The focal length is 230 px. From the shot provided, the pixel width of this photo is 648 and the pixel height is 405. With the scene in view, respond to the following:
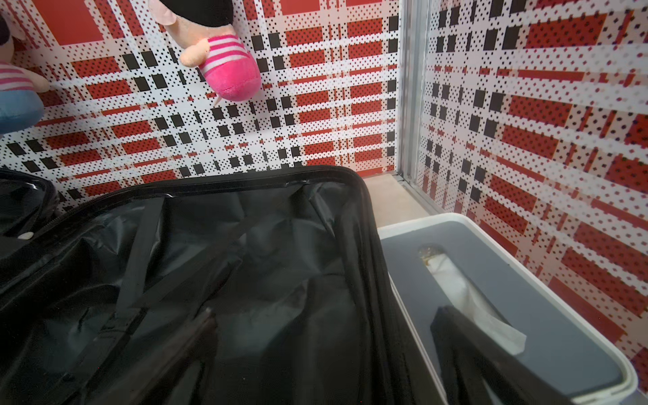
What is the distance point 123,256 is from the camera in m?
0.313

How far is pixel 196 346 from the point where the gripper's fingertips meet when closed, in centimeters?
4.9

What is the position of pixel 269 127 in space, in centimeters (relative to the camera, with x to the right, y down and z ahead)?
(-11.8, -14.5, 48.7)

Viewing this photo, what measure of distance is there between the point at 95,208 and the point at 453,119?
21.77 inches

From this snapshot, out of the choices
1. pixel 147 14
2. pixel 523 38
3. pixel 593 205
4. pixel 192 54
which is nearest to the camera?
pixel 593 205

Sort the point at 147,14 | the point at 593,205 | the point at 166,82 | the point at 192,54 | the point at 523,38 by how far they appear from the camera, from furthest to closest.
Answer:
the point at 166,82 > the point at 147,14 > the point at 192,54 > the point at 523,38 > the point at 593,205

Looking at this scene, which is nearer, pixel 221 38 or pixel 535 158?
pixel 535 158

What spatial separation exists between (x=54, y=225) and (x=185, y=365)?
1.122ft

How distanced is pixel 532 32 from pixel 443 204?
284mm

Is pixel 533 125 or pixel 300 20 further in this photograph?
pixel 300 20

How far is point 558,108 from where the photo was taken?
0.236 m

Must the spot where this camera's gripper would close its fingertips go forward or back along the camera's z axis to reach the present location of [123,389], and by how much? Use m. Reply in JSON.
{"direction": "back", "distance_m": 0.035}

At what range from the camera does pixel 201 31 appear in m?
0.313

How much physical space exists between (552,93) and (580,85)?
0.97 inches

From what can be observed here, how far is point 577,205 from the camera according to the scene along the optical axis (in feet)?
0.782

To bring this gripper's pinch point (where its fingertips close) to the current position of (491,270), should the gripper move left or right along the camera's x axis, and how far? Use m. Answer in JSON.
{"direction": "right", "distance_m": 0.170}

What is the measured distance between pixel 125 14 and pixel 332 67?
34.9 centimetres

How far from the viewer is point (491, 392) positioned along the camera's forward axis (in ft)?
0.250

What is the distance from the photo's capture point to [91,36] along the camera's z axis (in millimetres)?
371

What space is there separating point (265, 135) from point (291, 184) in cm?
20.2

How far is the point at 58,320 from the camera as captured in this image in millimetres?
251

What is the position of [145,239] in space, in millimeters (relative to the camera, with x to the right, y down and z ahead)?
(-239, 49, 303)

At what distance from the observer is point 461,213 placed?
42.1 cm

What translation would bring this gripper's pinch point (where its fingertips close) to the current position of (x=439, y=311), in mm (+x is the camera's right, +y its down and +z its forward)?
(49, -6, 3)

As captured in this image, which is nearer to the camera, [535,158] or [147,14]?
[535,158]

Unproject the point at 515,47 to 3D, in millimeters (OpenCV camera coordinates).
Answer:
(221, -165, 263)

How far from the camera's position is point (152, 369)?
0.066 metres
